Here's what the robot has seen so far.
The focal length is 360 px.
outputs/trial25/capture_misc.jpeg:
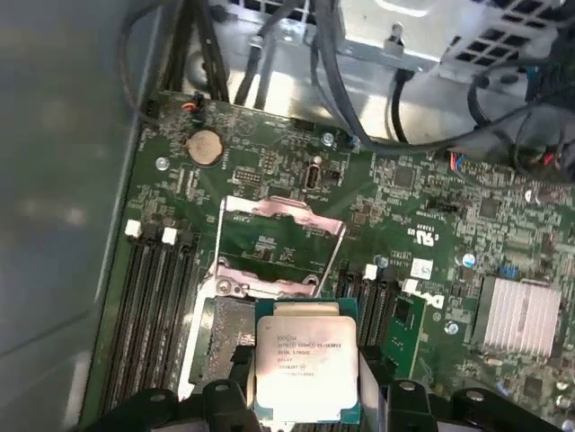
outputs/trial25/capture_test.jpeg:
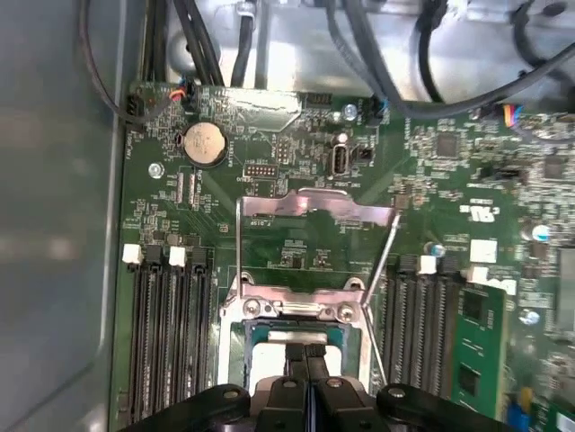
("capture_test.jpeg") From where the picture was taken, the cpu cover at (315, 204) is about 7.0 in away.
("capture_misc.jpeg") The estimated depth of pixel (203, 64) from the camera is 8.9 in.
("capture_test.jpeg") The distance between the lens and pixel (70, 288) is 5.5 in.
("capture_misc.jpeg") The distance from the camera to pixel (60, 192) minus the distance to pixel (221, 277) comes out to -2.5 in.
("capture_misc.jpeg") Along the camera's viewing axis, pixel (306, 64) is 9.2 in out.
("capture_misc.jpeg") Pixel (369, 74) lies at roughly 9.2 in from the camera.
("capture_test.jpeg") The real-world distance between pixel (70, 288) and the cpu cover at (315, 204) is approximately 4.4 in.
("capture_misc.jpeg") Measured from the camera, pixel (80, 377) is 8.0 in away.
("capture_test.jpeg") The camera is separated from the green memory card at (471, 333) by 6.5 in.
